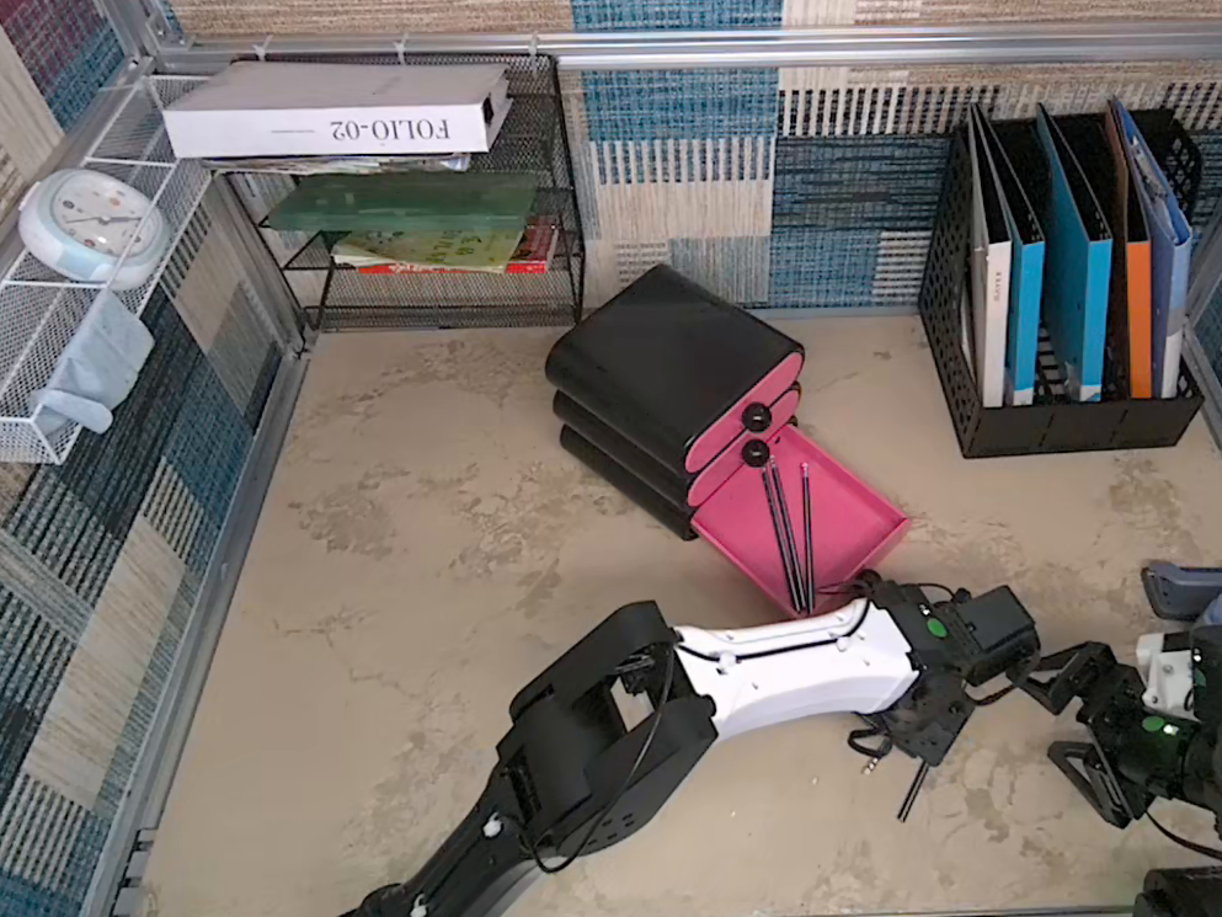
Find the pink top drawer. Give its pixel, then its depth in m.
(756, 400), 0.929 m
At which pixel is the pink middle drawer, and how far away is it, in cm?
(725, 463), 94.8 cm
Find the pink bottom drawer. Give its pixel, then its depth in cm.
(853, 520), 101.9 cm
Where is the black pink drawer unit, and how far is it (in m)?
(694, 427), 0.886 m
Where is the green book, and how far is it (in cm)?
(331, 207), 100.0 cm
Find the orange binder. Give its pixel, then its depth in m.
(1130, 287), 0.916 m
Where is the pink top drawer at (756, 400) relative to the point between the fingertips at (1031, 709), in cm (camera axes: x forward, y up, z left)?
13.3, 26.4, 22.8
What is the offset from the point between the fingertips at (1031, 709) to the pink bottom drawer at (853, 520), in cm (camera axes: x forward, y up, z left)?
22.4, 13.4, 11.7
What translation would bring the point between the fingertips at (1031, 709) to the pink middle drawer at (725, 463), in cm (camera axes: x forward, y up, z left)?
15.3, 20.0, 25.8
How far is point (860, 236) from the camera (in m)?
1.186
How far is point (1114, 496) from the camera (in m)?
1.054
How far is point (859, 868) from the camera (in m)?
0.812
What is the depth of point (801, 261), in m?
1.212
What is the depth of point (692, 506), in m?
0.953
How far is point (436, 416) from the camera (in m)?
1.135
